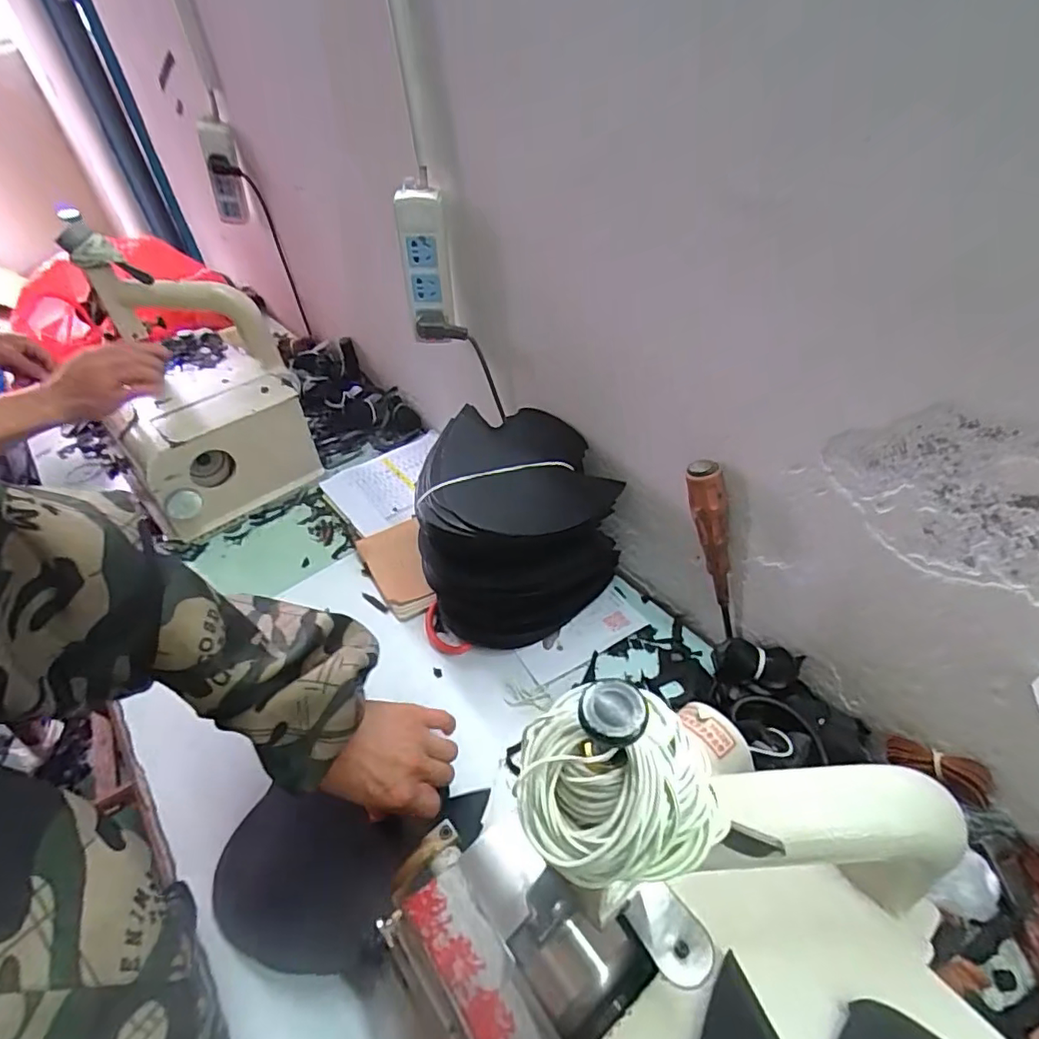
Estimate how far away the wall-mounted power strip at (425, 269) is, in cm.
66.0
